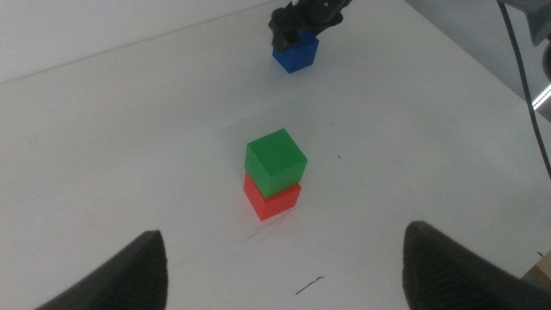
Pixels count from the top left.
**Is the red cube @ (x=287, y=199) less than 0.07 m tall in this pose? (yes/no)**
Yes.

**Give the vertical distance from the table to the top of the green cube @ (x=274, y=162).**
Roughly 0.102 m.

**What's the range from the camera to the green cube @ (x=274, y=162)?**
Roughly 0.434 m.

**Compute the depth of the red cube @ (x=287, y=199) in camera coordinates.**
Roughly 0.485 m.

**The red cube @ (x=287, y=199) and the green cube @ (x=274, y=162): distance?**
Roughly 0.071 m.

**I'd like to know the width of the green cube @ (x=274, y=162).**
Roughly 0.067 m.

